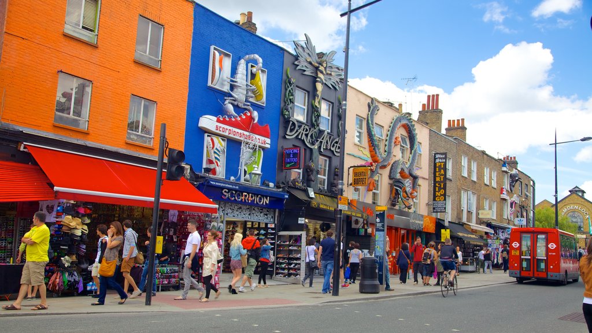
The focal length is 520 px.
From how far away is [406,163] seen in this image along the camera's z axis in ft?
97.4

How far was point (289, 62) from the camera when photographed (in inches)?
854

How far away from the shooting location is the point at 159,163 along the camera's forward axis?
35.5 feet

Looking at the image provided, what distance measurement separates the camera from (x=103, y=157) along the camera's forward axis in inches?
575

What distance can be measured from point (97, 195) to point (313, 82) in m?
12.5

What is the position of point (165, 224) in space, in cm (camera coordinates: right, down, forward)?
(-401, 176, 1595)

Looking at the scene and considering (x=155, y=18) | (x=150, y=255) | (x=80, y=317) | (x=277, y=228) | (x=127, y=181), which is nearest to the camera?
(x=80, y=317)

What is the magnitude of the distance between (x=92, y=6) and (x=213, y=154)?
19.4 ft

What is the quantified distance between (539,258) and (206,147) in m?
15.4

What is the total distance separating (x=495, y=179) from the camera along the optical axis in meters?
43.4

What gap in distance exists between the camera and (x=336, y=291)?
14.7 metres

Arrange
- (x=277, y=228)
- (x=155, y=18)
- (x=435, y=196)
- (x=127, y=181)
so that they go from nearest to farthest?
(x=127, y=181) → (x=155, y=18) → (x=277, y=228) → (x=435, y=196)

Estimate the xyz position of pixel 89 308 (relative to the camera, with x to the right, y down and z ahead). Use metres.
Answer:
(-4.05, 2.78, 10.20)

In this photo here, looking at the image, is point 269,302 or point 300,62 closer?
point 269,302

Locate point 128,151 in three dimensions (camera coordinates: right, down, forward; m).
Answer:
(-4.95, -0.45, 15.41)

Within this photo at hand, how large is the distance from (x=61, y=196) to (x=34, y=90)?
349cm

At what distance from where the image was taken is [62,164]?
510 inches

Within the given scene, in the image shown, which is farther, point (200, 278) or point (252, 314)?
point (200, 278)

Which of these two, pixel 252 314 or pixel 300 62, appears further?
pixel 300 62

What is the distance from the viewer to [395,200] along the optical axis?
28062 mm

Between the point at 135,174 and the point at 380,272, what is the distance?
841 centimetres

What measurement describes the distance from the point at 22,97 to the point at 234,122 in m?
7.29

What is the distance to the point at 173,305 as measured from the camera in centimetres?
1128
